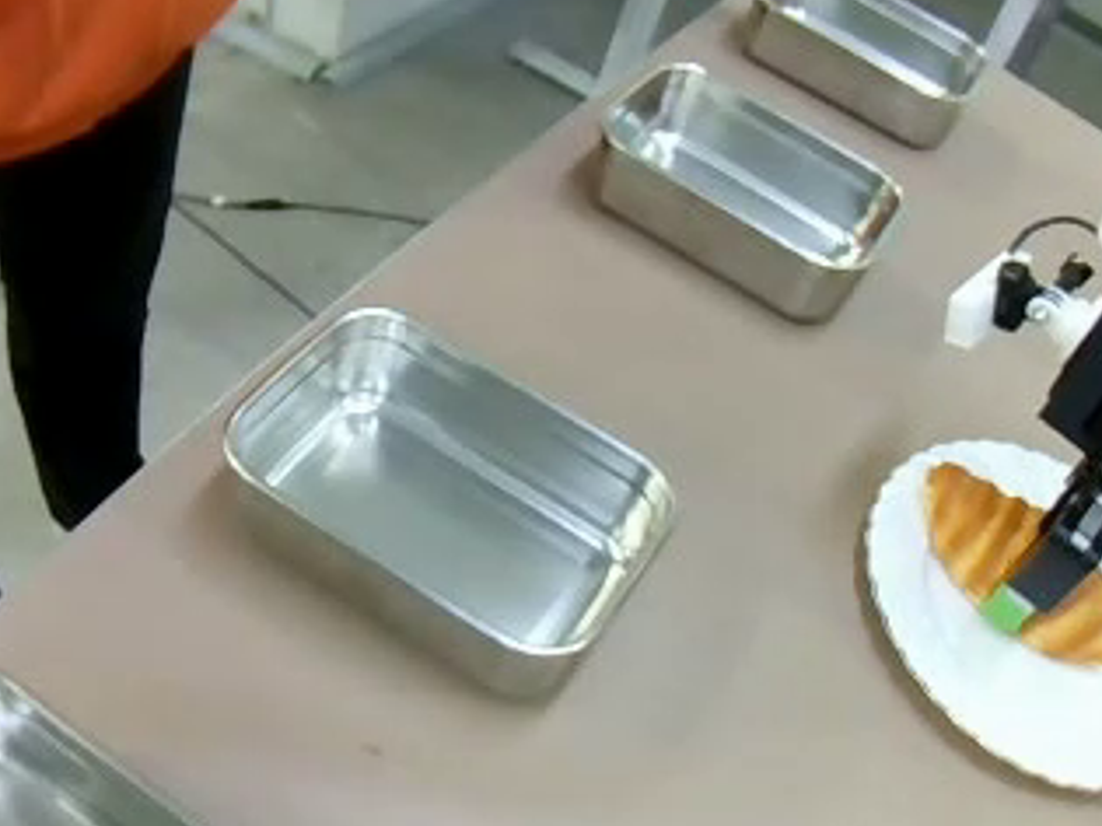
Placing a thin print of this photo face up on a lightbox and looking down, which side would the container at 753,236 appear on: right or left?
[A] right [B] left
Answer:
A
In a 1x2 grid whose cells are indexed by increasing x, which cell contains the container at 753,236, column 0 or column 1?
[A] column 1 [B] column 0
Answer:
A
